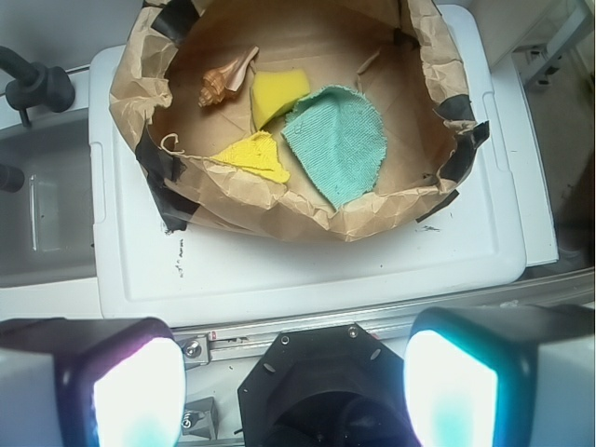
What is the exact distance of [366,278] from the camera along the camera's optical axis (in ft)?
0.935

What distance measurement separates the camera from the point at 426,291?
11.11 inches

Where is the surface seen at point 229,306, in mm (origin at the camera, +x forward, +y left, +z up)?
(285, 50, -73)

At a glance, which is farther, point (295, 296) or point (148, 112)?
point (295, 296)

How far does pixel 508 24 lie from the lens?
0.808ft

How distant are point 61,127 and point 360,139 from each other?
0.320 m

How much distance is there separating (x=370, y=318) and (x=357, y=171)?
13.7 centimetres

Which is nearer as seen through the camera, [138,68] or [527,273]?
[138,68]

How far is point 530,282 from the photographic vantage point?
0.285 meters

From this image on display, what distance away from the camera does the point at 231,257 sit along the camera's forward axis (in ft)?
0.950

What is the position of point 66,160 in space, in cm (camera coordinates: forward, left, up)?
(32.0, 23.6, 7.3)

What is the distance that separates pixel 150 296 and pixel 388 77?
316 millimetres

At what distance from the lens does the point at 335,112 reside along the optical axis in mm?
282

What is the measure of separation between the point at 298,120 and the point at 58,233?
0.912ft

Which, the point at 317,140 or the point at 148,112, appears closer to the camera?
the point at 148,112

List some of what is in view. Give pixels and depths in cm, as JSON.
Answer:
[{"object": "yellow terry cloth", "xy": [253, 155], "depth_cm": 29.2}, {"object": "brown seashell", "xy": [223, 82], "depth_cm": 28.6}, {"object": "white lid", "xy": [306, 271], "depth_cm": 28.7}, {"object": "brown paper bag basin", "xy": [129, 80], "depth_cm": 20.9}, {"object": "yellow sponge block", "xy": [277, 90], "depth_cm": 28.8}, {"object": "blue cloth", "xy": [336, 142], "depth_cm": 28.6}]

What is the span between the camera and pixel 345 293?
284 mm

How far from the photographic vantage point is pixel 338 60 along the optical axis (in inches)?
12.04
